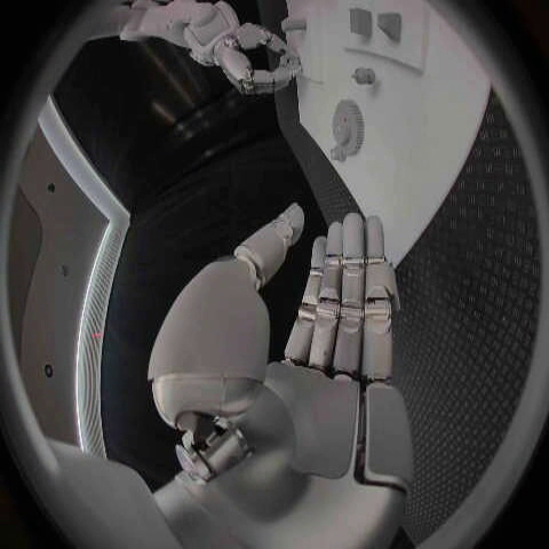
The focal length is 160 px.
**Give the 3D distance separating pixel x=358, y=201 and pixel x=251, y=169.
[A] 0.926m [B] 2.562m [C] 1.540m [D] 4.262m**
[C] 1.540m

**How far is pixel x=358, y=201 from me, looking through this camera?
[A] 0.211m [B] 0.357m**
[A] 0.211m

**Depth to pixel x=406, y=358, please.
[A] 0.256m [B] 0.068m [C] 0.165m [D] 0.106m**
[C] 0.165m

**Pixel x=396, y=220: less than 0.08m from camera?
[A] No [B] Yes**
[A] No

